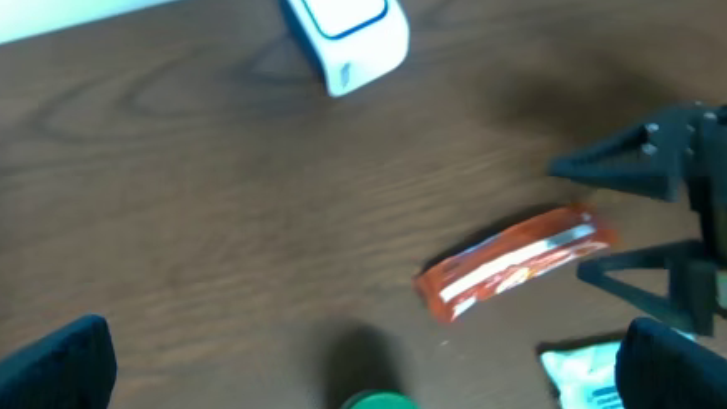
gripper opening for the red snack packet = 0.043 m.
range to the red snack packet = 0.472 m.
